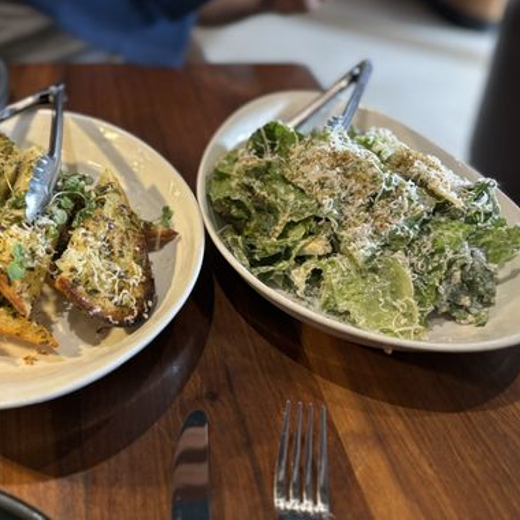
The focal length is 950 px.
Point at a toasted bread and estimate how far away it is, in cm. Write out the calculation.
Position in the image: (108, 260)
Endpoints: (104, 173), (112, 325)
Apparent span = sqrt((112 - 104)**2 + (325 - 173)**2) = 152 px
Real span ~ 10.4 cm
Depth = focal length * real span / apparent span = 950 * 10.4 / 152 = 65.0 cm
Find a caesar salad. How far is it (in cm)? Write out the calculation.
Position in the image: (363, 226)
Endpoints: (210, 177), (497, 270)
Apparent span = sqrt((497 - 210)**2 + (270 - 177)**2) = 302 px
Real span ~ 21.7 cm
Depth = focal length * real span / apparent span = 950 * 21.7 / 302 = 68.3 cm
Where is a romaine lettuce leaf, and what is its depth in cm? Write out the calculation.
Position in the image: (372, 294)
Endpoints: (320, 268), (423, 327)
Apparent span = sqrt((423 - 320)**2 + (327 - 268)**2) = 119 px
Real span ~ 8.2 cm
Depth = focal length * real span / apparent span = 950 * 8.2 / 119 = 65.5 cm
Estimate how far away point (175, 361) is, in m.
0.654
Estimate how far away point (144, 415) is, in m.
0.618
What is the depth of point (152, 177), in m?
0.767
